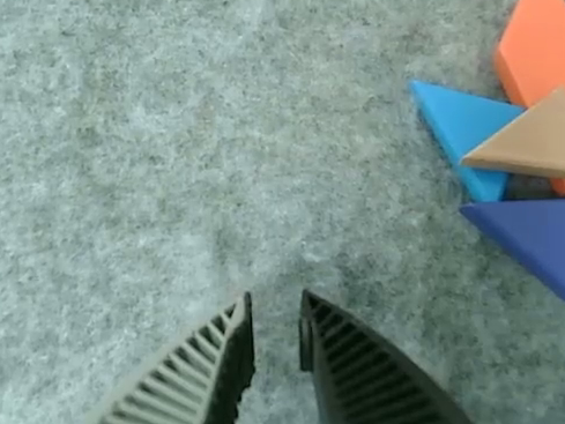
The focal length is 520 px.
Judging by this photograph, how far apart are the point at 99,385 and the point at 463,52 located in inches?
5.79

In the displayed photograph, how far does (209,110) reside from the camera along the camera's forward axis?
0.553ft

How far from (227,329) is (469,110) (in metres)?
0.10

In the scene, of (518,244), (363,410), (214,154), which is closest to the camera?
(363,410)

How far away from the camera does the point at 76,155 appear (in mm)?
170

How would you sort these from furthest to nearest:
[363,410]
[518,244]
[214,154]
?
[214,154], [518,244], [363,410]

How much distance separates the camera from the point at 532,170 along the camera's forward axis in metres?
0.14

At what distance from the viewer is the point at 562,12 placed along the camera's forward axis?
0.16 m

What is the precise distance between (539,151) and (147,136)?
0.382 ft

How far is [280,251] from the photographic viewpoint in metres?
0.15

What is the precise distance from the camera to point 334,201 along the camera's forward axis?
0.15 m

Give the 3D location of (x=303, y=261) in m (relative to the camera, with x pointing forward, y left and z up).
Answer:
(0.150, -0.006, -0.014)

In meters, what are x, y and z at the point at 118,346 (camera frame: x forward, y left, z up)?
(0.150, 0.047, -0.038)

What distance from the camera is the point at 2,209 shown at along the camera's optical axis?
0.17 metres

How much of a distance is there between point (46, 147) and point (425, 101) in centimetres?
12.0

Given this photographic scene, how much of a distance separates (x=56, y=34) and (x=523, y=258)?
167 mm

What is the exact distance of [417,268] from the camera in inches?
5.74

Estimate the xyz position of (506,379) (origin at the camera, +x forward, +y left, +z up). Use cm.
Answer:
(13.5, -5.9, -4.4)

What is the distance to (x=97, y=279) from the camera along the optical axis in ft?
0.52

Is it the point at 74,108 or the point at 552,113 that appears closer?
the point at 552,113

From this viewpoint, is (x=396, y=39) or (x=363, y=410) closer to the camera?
(x=363, y=410)

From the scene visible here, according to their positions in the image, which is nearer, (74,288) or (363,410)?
(363,410)
